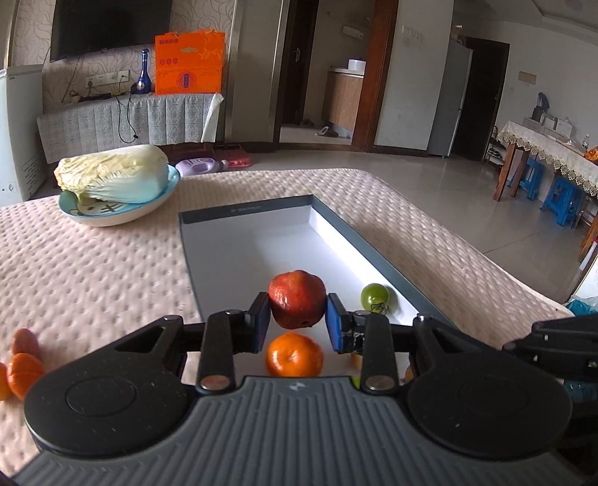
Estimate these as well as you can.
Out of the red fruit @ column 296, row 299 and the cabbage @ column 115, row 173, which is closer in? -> red fruit
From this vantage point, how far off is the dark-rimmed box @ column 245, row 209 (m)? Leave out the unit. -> 0.324
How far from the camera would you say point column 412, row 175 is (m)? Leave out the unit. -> 2.292
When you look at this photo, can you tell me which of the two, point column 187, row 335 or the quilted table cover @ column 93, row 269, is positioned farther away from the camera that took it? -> quilted table cover @ column 93, row 269
